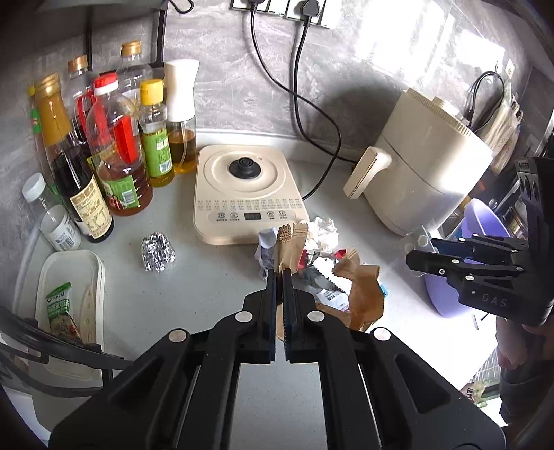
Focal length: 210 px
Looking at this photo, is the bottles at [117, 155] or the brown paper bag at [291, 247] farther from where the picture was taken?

the bottles

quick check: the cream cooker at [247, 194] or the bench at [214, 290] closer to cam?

the bench

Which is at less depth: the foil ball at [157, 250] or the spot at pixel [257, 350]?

the spot at pixel [257, 350]

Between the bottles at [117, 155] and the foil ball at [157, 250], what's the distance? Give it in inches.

approximately 5.4 inches

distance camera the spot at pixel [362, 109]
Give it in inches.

approximately 15.3 inches

